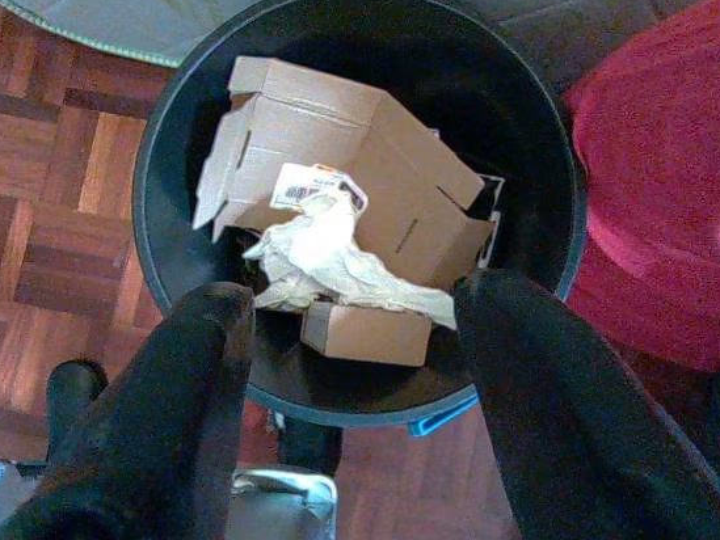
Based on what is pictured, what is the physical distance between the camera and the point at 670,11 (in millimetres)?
388

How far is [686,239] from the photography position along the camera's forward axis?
0.296 m

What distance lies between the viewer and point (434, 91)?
43.6cm

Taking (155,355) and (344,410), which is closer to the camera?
(155,355)

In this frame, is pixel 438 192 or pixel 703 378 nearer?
pixel 438 192

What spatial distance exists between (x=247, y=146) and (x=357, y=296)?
158 mm

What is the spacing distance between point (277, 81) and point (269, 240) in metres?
0.135

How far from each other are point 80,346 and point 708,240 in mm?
654

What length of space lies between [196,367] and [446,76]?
396 millimetres

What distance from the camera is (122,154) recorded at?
65.7cm

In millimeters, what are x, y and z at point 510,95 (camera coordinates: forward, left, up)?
(382, -108, 126)

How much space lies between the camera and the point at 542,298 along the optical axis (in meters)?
0.083

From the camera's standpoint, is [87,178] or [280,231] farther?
[87,178]

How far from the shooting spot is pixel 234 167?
449 millimetres

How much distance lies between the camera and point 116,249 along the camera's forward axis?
0.655 metres

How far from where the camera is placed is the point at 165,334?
0.073 m

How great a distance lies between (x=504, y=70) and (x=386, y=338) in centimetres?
21.6

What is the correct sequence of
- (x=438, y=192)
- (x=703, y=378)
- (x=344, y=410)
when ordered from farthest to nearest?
(x=703, y=378) → (x=438, y=192) → (x=344, y=410)

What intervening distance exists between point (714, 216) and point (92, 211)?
64.4 centimetres

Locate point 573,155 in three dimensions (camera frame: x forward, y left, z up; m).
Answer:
(0.350, -0.141, 0.076)

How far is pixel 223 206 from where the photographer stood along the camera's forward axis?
0.458 meters

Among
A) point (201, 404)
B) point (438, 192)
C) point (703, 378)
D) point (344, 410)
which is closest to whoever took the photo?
point (201, 404)

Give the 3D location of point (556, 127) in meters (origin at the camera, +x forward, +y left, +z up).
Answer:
(0.353, -0.131, 0.095)
